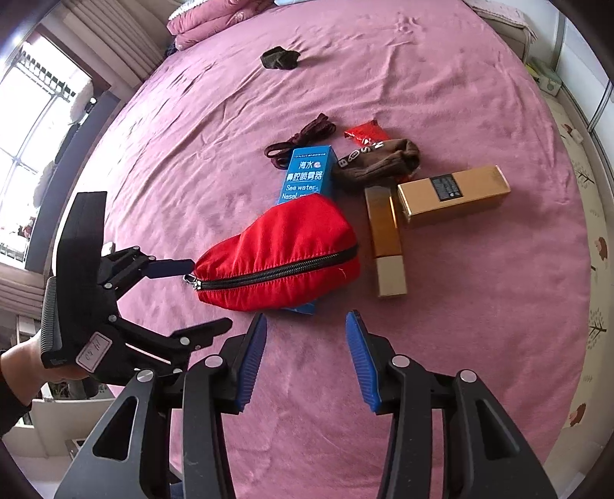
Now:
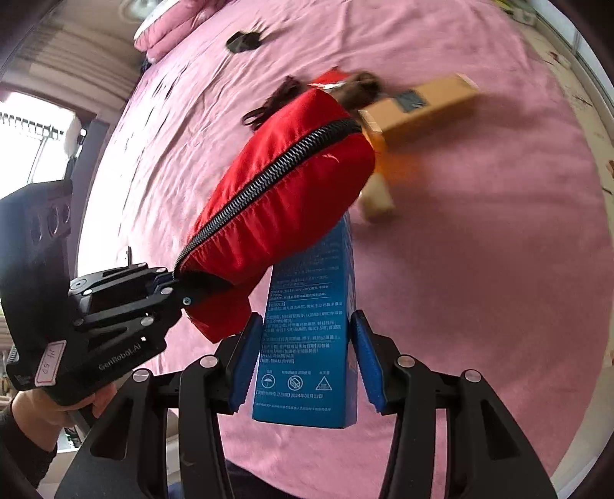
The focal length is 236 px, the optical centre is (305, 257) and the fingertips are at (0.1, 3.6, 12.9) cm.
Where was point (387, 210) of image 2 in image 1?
[397, 294]
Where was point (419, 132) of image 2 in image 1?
[445, 217]
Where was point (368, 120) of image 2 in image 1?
[401, 197]
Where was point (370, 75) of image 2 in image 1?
[411, 144]
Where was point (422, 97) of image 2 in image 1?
[457, 186]
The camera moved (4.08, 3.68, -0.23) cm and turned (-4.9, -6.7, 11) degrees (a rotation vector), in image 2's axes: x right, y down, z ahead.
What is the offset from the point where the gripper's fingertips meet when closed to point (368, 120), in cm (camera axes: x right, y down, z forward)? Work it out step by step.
In image 1: (401, 197)
Lens distortion: large, but it mostly cancels out here
With the camera's turn undone = (401, 197) rotated by (4.9, 6.7, -11) degrees = (422, 149)
Parallax in x = 422 - 368 = 54 px
Pixels from centre = 422 - 305 = 117 px
Depth = (focal length * move right - pixels from centre * move ahead) / parallax = (236 * 4.08 - 117 * (-0.23)) / 54 = (962.88 - (-26.91)) / 54 = 989.79 / 54 = 18.3 cm
Right of the camera: about 5.8 cm
Down from the camera: about -12.5 cm
Offset = (right, down, depth) - fingertips = (5.8, -12.5, 18.3) - (0.1, 3.6, 12.9) = (5.7, -16.1, 5.4) cm
Would closing now pinch that exact spot? no
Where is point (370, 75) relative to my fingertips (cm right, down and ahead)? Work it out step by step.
In image 1: (411, 144)
Lens distortion: large, but it mostly cancels out here
With the camera's turn undone = (411, 144) rotated by (4.9, 6.7, -11) degrees = (424, 87)
Parallax in x = 424 - 370 = 54 px
Pixels from centre = 424 - 305 = 119 px
Depth = (focal length * move right - pixels from centre * move ahead) / parallax = (236 * 4.08 - 119 * (-0.23)) / 54 = (962.88 - (-27.37)) / 54 = 990.25 / 54 = 18.3 cm
Right of the camera: about 6.7 cm
Down from the camera: about -18.9 cm
Offset = (right, down, depth) - fingertips = (6.7, -18.9, 18.3) - (0.1, 3.6, 12.9) = (6.6, -22.5, 5.4) cm
Would closing now pinch that exact spot? no
